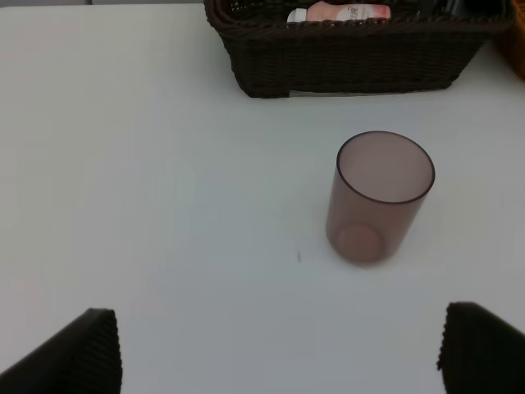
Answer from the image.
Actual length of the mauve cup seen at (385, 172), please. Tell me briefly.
close to 0.103m
